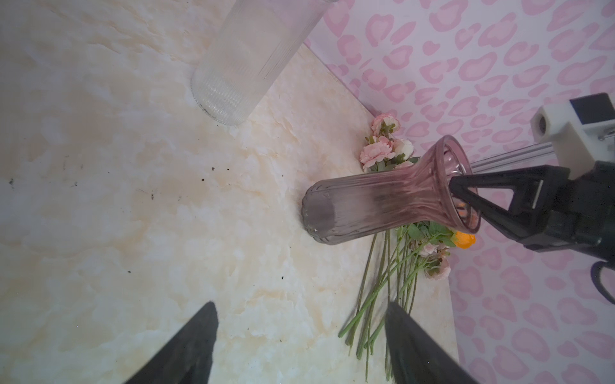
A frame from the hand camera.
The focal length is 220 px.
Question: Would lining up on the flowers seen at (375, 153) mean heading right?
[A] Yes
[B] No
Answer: A

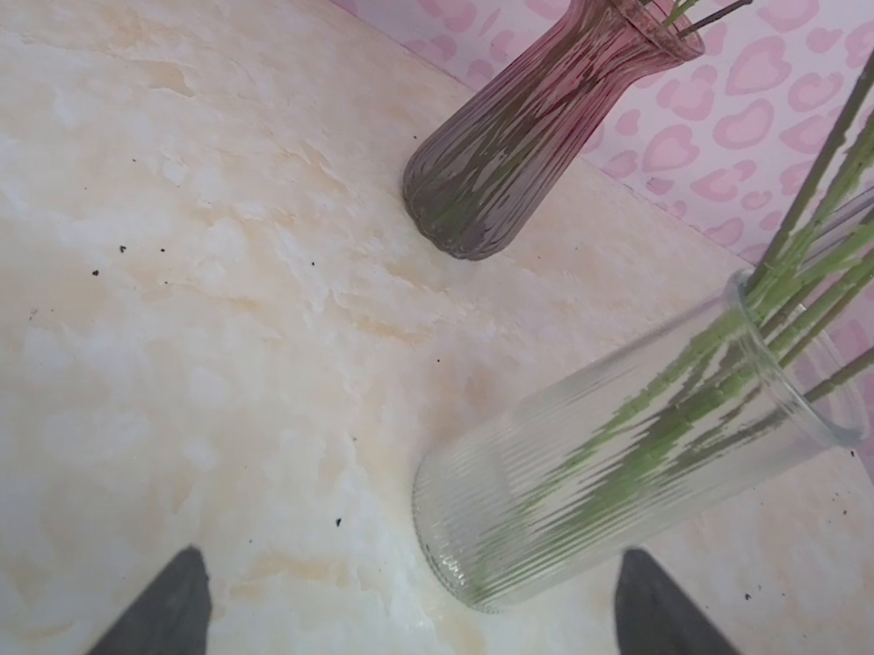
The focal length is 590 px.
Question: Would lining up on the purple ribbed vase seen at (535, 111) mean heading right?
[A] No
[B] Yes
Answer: B

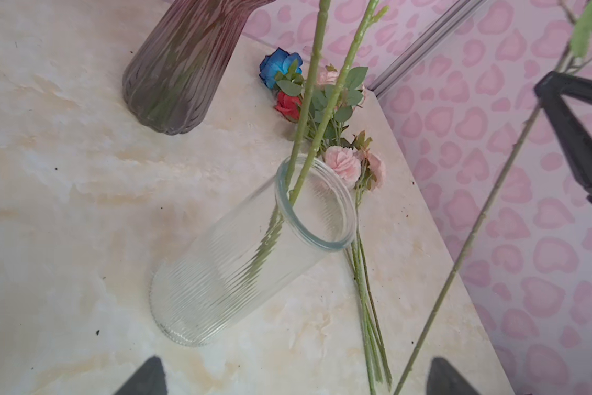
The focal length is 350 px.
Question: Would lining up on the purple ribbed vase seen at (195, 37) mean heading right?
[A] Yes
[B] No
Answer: B

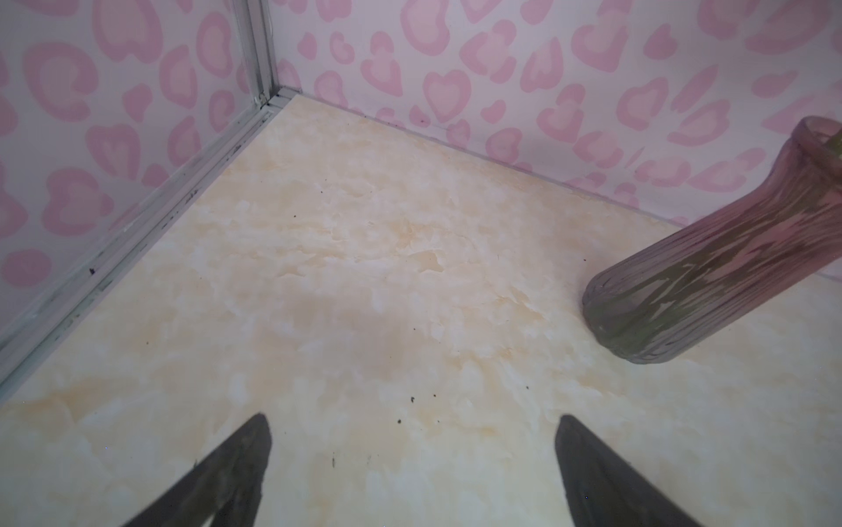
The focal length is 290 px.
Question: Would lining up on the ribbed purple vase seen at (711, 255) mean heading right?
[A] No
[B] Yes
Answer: B

